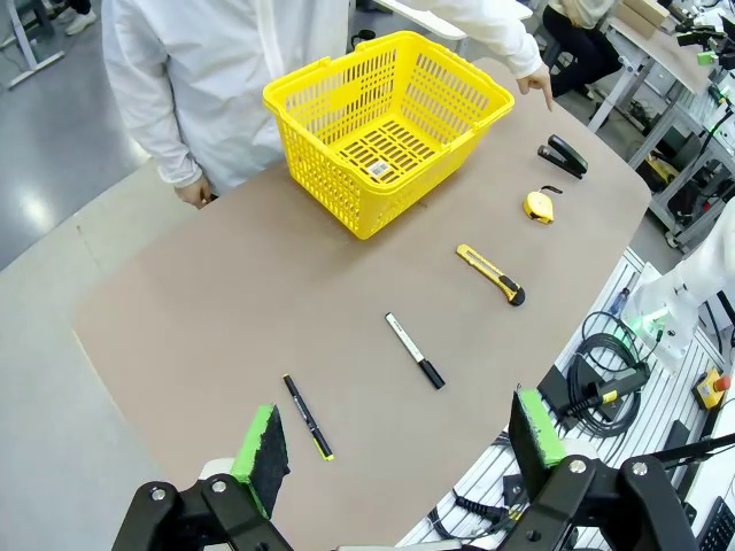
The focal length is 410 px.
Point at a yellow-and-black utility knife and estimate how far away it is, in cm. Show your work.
Location: (492, 272)
Edges: (461, 245), (523, 302)
Span in the image = √((523 - 461)² + (302 - 245)²) = 84 px
Physical span ≈ 14.6 cm
Depth = focal length × physical span / span in the image = 410 × 14.6 / 84 = 71.3 cm
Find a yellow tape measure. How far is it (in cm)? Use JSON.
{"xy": [540, 206], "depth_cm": 76.5}
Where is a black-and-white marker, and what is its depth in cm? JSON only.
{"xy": [415, 351], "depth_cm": 61.5}
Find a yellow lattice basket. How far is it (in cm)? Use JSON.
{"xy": [396, 189], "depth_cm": 53.0}
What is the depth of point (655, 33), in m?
1.607
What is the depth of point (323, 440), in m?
0.542
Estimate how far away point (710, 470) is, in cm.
70.5
